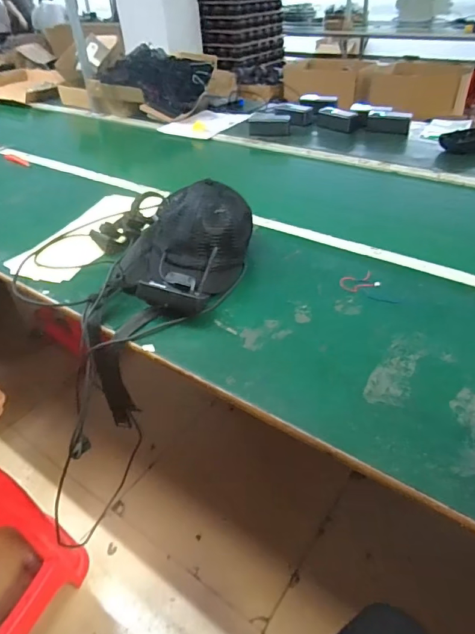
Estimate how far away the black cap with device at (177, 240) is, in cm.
73.7
